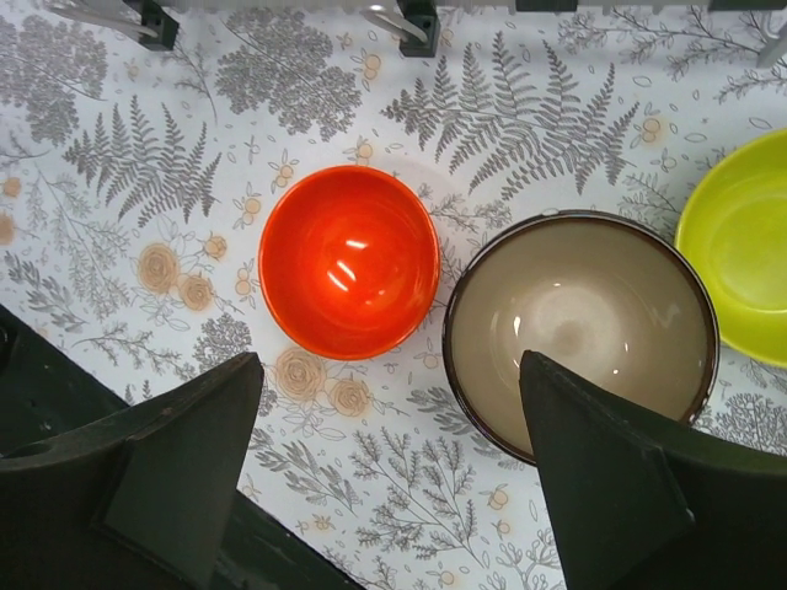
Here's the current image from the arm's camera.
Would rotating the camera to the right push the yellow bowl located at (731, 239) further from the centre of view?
no
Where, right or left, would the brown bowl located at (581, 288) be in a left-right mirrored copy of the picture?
left
